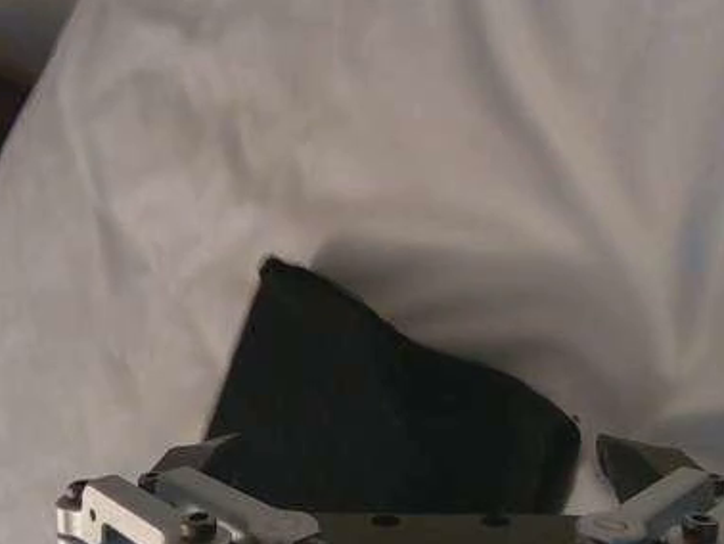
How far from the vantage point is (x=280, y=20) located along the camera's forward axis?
51.2 centimetres

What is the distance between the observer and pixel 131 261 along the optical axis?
1.955 feet

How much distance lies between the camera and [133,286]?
58.0cm

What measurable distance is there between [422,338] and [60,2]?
3347 mm

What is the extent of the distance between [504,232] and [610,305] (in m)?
0.05

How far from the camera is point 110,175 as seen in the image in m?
0.69

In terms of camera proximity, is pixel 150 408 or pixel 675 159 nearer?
pixel 675 159

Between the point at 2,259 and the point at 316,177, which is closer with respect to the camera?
the point at 316,177

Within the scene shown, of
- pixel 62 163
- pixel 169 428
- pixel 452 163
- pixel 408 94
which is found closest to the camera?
pixel 452 163

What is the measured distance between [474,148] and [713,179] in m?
0.10

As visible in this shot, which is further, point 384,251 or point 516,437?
point 384,251

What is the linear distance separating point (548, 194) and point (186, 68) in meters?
0.43

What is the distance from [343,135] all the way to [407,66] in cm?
5.0

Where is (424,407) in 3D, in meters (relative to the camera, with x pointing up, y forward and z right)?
(-0.048, 0.264, 0.022)

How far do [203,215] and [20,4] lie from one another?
10.192 feet

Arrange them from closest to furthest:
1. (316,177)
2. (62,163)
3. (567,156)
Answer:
1. (567,156)
2. (316,177)
3. (62,163)

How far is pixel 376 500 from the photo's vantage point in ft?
0.85

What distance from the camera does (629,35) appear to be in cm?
25.2

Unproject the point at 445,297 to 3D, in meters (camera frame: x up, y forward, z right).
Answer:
(-0.010, 0.291, 0.033)

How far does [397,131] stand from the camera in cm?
34.6

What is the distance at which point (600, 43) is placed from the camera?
0.857ft

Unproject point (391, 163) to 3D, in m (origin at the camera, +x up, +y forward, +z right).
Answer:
(0.049, 0.343, 0.014)

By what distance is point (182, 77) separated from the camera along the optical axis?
0.61 m
